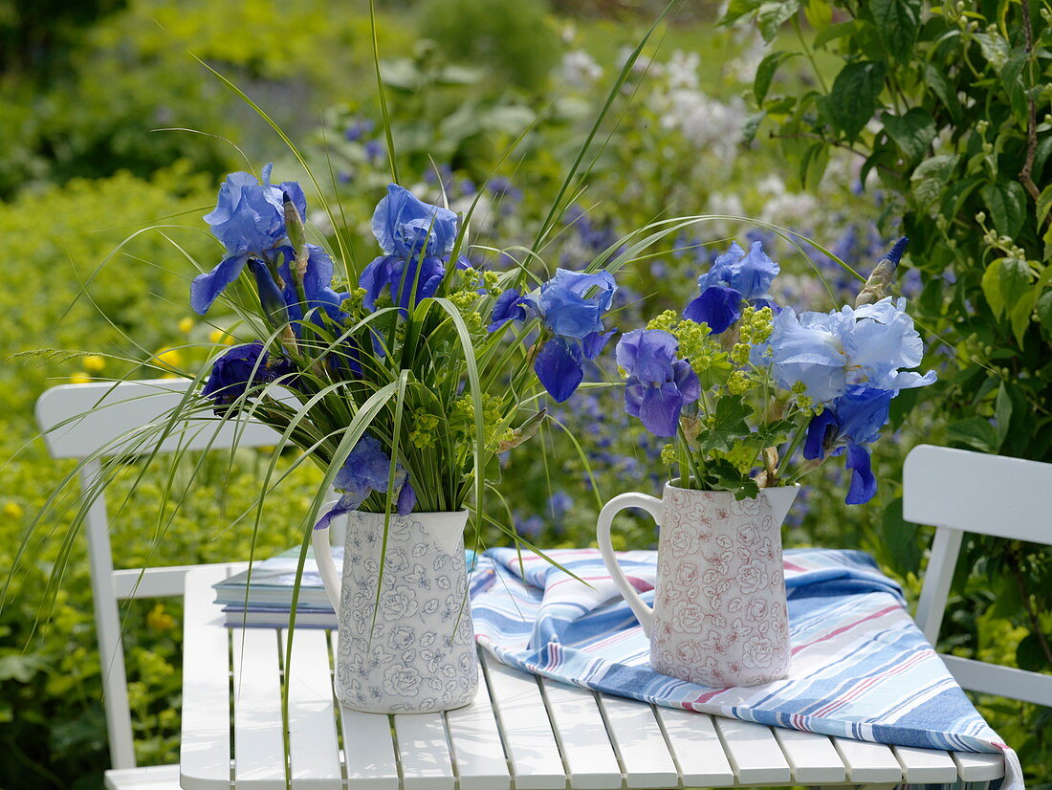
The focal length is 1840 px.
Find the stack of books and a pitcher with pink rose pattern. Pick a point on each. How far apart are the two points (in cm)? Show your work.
Stack of books: at (277, 592), depth ~ 194.0 cm
Pitcher with pink rose pattern: at (712, 583), depth ~ 171.2 cm
Difference across the image ~ 43.5 cm
Depth difference = 194.0 - 171.2 = 22.8 cm
Distance = sqrt(difference across the image**2 + depth difference**2) = sqrt(43.5**2 + 22.8**2) = 49.1 cm
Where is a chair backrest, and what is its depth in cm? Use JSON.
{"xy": [115, 435], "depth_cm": 222.7}
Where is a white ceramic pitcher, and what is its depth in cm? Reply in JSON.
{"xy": [402, 615], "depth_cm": 166.6}
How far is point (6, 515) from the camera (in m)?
2.732
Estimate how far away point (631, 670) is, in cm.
176.3
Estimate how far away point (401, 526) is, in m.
1.661
